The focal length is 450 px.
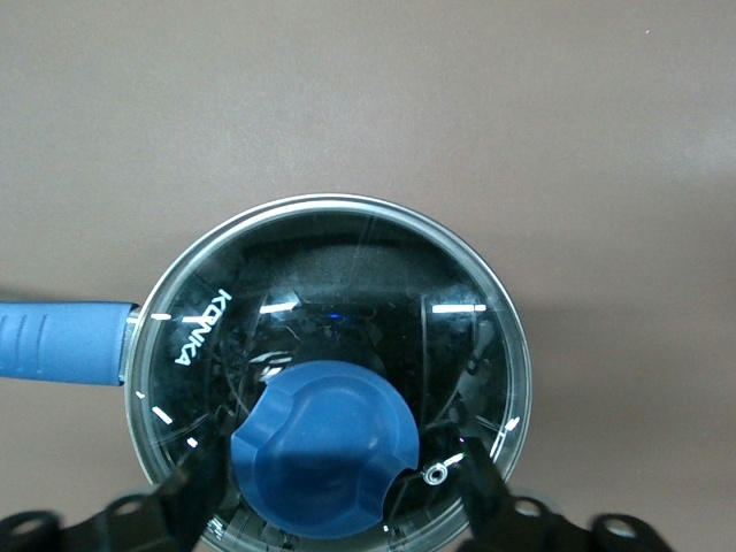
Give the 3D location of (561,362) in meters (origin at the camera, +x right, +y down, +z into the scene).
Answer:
(0.120, 0.052, 0.279)

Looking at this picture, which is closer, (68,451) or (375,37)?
(375,37)

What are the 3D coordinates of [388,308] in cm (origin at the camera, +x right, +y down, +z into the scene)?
(0.7, 1.1, 17.6)

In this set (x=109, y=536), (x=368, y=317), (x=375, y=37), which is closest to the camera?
(x=109, y=536)

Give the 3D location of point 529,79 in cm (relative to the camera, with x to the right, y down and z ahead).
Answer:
(9.2, -11.7, 25.8)

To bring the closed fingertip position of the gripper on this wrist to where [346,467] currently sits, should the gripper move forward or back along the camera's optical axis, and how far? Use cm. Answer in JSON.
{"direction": "back", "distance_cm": 2.6}

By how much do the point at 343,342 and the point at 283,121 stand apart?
151 mm

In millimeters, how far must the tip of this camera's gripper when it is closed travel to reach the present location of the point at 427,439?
32

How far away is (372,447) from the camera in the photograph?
0.139 metres

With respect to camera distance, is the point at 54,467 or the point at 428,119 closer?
the point at 428,119

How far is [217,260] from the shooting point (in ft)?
0.583

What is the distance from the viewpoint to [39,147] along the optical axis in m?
0.257

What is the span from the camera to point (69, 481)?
284 mm

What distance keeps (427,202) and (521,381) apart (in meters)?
0.123

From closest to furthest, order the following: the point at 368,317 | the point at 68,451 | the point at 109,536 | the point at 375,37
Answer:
the point at 109,536, the point at 368,317, the point at 375,37, the point at 68,451

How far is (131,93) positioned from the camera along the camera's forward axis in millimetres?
255

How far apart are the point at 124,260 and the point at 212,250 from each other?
12.4cm

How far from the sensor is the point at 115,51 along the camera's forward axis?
0.825 ft

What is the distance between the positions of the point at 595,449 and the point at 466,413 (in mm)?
161

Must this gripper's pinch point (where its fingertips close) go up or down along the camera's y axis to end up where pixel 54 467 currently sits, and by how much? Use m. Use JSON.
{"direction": "down", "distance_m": 0.057}

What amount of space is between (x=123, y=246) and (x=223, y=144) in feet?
0.283

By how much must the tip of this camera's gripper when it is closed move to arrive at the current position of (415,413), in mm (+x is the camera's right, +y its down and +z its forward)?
(27, -12, 5)

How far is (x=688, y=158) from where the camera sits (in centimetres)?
26.5

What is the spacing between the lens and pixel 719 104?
26.1 cm

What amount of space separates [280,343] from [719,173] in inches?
10.90

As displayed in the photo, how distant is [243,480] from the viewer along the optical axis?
14.0 centimetres
